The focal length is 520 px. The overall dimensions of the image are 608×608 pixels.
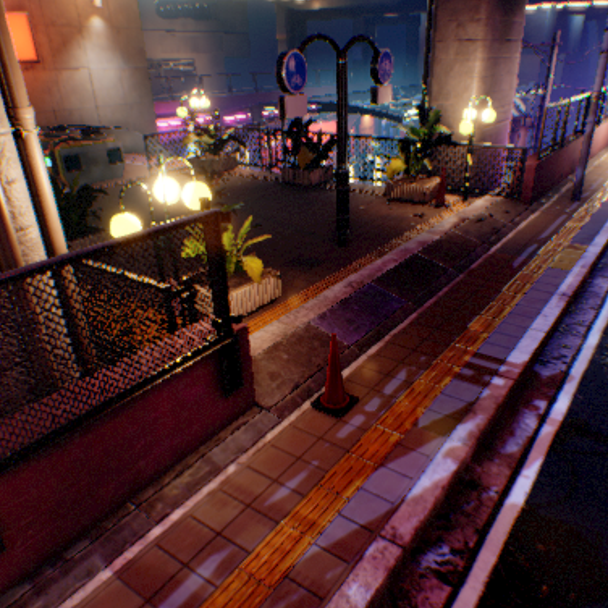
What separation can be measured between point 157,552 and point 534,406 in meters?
4.16

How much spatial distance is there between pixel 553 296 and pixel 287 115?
4822mm

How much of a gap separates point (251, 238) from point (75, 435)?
22.7 feet

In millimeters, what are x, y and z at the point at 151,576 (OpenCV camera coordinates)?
(-1103, 1990, 3715)

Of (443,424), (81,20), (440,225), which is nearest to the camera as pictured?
(443,424)

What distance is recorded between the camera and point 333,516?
162 inches

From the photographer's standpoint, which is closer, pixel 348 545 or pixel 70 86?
pixel 348 545

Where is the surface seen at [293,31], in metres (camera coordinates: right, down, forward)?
(-0.87, -26.32, 51.90)

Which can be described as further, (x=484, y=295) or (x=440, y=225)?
(x=440, y=225)

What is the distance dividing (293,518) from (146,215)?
372 inches

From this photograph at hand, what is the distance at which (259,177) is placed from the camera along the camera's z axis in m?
15.7

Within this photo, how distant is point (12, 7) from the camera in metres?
19.9

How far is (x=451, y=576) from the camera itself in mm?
3790

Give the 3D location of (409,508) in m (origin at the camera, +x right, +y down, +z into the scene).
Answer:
(0.88, 1.70, 4.16)

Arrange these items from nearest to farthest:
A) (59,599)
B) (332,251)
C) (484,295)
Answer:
(59,599), (484,295), (332,251)

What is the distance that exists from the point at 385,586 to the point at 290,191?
1141 centimetres

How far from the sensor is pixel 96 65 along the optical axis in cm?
2284

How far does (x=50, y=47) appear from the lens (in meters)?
21.3

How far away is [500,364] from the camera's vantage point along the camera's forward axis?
20.0 feet

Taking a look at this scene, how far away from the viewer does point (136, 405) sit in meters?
4.18

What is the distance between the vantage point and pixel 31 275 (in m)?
3.11

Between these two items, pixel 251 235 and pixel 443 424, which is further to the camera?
pixel 251 235

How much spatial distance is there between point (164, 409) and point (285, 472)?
121 cm
